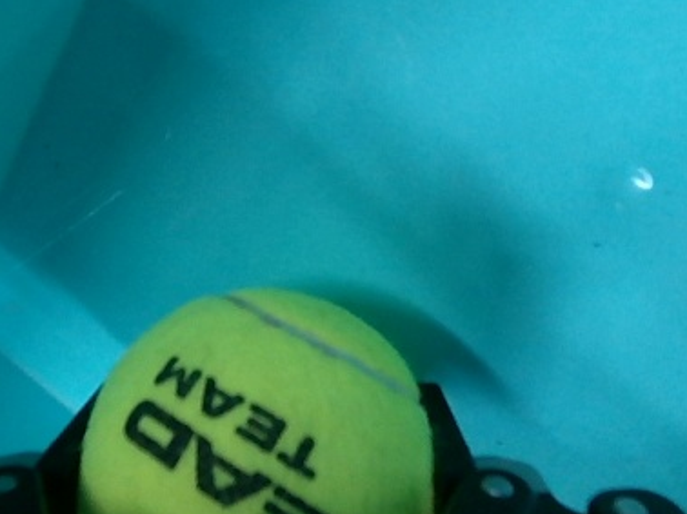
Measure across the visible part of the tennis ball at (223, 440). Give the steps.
Physical size ≈ 5.8 cm
Edges: (84, 440), (429, 440)
Size in the image = 429 − 84 = 345 px
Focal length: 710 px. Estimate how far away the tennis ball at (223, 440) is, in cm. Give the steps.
Distance from the camera = focal length × physical size / size in the image = 710 × 5.8 / 345 = 11.9 cm
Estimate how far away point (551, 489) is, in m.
0.17
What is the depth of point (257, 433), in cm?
11.0
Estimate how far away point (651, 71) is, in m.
0.12
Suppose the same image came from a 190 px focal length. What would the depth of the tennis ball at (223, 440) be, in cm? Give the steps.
Distance from the camera = focal length × physical size / size in the image = 190 × 5.8 / 345 = 3.2 cm
